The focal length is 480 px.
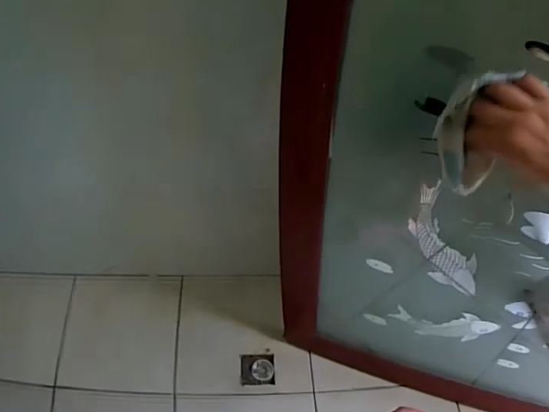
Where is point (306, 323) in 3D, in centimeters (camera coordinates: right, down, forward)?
(6.0, 24.1, 96.4)

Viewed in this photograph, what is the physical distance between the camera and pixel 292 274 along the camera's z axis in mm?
860

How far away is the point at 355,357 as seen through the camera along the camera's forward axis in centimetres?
103.3

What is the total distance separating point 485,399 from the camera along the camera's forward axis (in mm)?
921

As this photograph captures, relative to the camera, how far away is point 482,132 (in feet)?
1.42

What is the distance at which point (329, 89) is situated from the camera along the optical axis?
1.866 feet

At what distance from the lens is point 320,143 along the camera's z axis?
63.0 cm

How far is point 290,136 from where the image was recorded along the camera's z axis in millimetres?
642

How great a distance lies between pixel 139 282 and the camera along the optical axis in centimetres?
118.1

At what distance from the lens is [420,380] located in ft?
3.21

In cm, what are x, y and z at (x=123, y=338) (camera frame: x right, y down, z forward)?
(-37.4, 29.9, 106.2)

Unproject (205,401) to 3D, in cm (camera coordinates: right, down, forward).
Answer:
(-17.4, 41.5, 97.9)
